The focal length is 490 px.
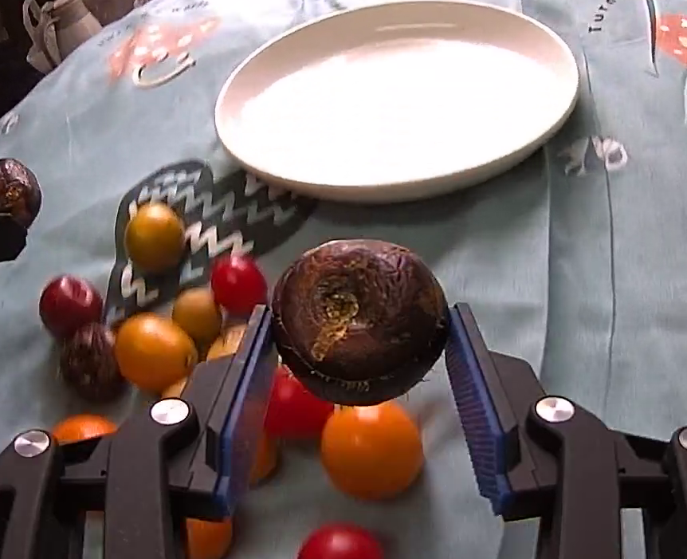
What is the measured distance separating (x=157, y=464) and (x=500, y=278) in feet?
0.59

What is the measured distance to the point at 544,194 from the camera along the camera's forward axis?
241 mm

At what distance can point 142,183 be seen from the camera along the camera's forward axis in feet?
1.11

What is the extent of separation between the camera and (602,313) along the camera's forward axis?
19.6 centimetres

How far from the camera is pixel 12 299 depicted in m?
0.29

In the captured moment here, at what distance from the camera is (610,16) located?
1.089 feet

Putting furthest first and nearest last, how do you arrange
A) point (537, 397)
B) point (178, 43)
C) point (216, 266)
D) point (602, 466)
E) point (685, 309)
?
point (178, 43)
point (216, 266)
point (685, 309)
point (537, 397)
point (602, 466)

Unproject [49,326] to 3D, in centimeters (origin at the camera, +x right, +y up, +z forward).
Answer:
(-16.9, -3.4, 24.7)

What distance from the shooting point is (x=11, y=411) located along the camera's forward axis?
23.6cm

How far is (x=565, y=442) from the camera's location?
0.07m

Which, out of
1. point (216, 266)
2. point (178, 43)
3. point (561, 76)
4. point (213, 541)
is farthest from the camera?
point (178, 43)

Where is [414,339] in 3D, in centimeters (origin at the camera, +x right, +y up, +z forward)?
(1.6, -1.4, 10.8)

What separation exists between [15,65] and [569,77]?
176.1cm

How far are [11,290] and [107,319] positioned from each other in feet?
0.34

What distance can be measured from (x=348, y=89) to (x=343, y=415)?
0.859ft

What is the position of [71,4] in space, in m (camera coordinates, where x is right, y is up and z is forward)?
(-0.644, 0.598, 0.870)

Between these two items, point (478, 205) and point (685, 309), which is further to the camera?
point (478, 205)

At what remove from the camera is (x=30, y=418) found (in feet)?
0.76

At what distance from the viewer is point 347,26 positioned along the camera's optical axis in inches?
15.39

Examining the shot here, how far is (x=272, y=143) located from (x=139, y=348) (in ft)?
0.56

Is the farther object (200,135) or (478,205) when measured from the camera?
(200,135)

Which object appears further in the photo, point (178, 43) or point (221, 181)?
point (178, 43)

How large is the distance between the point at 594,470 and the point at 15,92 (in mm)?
1961
